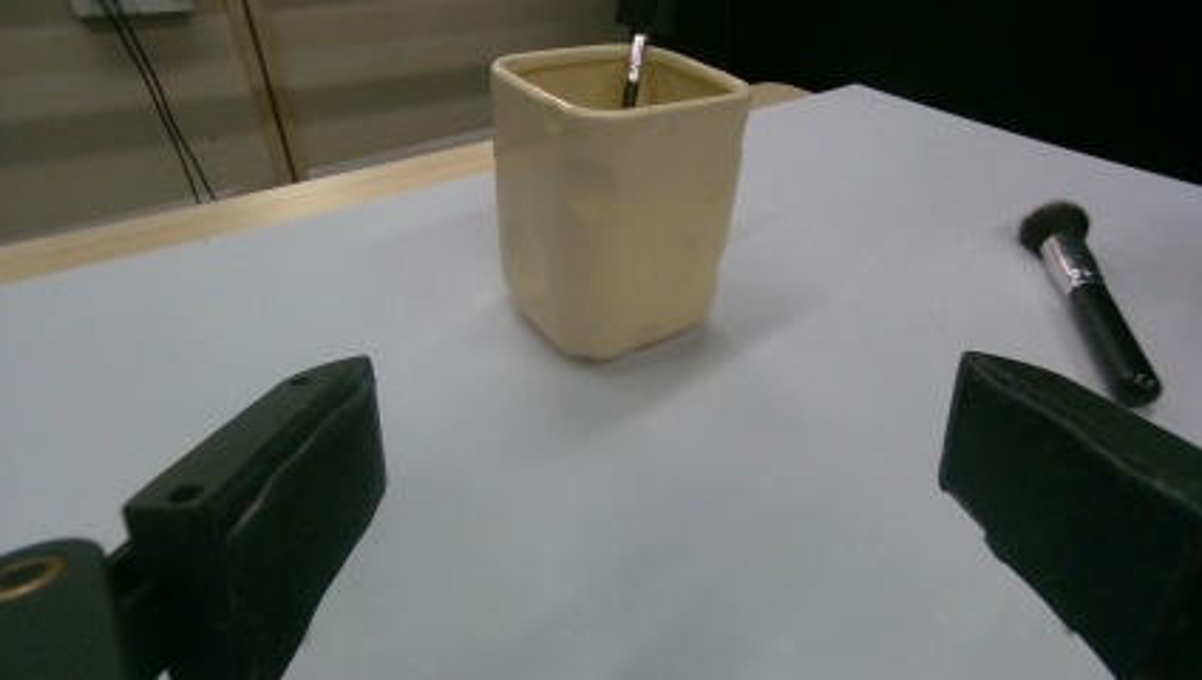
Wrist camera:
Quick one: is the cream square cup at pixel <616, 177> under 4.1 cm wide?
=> no
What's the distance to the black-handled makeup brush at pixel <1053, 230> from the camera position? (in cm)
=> Estimated at 35.0 cm.
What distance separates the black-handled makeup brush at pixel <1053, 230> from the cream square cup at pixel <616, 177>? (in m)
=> Roughly 0.291 m.
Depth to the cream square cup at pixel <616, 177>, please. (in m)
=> The cream square cup at pixel <616, 177> sits about 0.207 m away.
